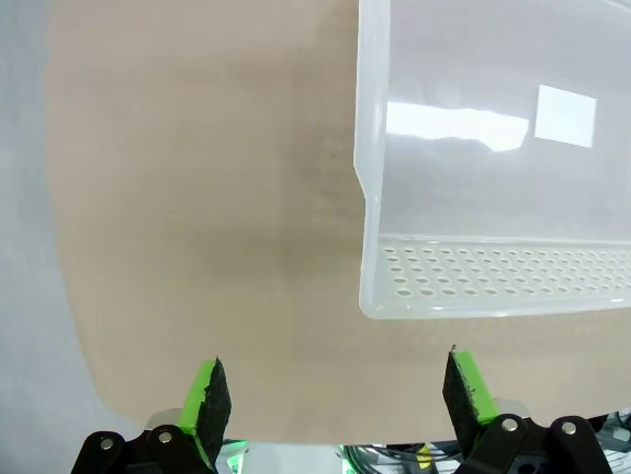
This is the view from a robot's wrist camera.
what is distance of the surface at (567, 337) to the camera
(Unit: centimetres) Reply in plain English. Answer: The distance between the lens and the surface at (567, 337) is 27.8 cm.
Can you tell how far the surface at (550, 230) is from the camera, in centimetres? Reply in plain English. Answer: The distance from the camera to the surface at (550, 230) is 24.7 cm.
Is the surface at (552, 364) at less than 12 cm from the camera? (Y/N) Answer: N
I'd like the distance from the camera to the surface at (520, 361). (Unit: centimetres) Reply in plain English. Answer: Seen from the camera, the surface at (520, 361) lies at a depth of 28.5 cm.
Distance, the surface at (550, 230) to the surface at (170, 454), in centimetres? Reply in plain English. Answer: The Euclidean distance from the surface at (550, 230) to the surface at (170, 454) measures 26.5 cm.
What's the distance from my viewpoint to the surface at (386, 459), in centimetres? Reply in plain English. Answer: The surface at (386, 459) lies at roughly 48.2 cm from the camera.
